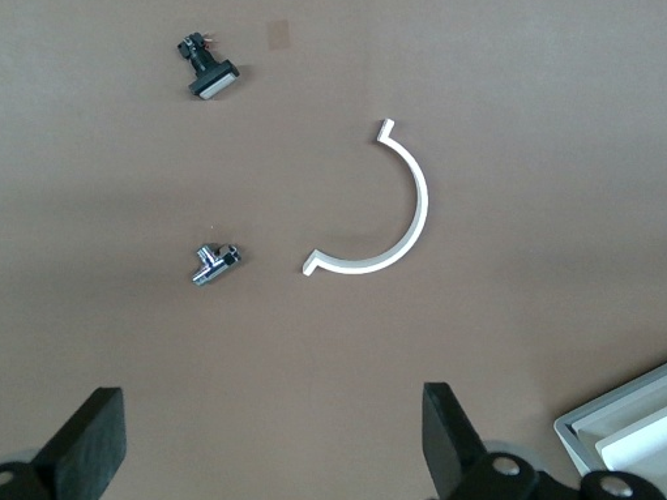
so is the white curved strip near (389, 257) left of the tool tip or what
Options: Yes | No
No

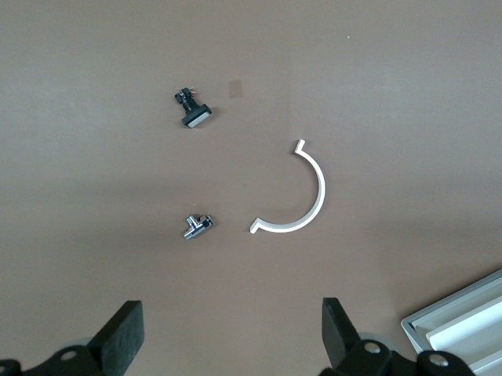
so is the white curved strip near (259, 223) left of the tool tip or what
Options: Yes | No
No

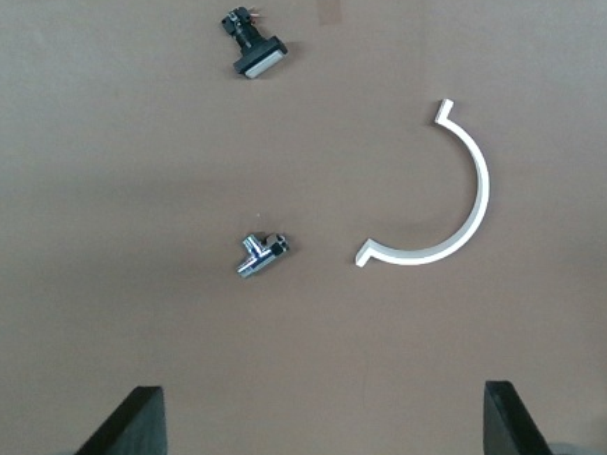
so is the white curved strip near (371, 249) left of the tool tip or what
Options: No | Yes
No

